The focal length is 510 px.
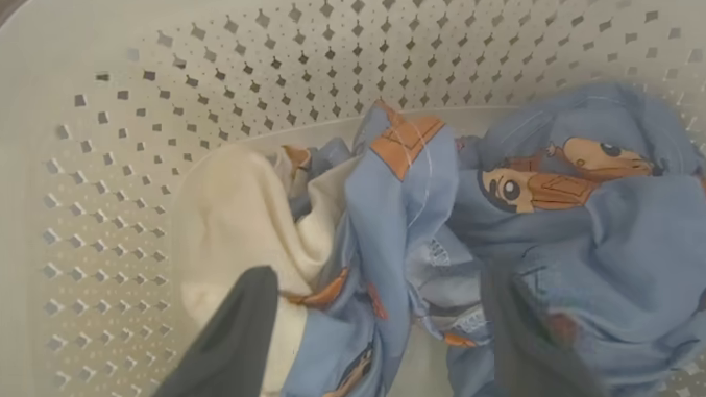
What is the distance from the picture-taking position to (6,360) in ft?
0.478

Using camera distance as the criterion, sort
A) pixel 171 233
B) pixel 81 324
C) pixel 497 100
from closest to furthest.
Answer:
pixel 81 324, pixel 171 233, pixel 497 100

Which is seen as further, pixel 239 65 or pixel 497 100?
pixel 497 100

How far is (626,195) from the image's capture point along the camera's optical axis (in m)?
0.192

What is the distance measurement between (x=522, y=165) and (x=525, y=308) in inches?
6.15

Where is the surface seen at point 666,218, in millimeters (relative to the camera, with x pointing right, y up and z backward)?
(114, -7, -178)

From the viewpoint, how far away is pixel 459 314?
8.49 inches

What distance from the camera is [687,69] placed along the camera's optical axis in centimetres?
22.0

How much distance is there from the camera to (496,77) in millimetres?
254

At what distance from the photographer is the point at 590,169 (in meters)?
0.212

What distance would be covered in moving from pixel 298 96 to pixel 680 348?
19.5 centimetres

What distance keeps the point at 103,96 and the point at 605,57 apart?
0.699ft

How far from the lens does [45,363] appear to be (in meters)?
0.156

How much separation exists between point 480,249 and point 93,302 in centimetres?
15.1

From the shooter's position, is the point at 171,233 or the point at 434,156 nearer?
the point at 434,156

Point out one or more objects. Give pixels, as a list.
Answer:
- cream cloth (239, 222)

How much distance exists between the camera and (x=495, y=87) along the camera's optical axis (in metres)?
0.259

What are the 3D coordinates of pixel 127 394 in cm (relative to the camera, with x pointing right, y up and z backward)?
(-7.7, -6.8, -17.9)
